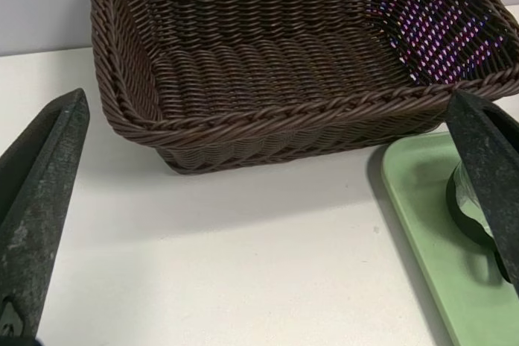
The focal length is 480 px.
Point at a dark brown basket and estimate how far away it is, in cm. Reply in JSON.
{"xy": [290, 42], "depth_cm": 46.0}
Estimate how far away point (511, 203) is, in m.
0.09
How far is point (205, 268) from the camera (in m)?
0.33
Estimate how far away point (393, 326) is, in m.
0.31
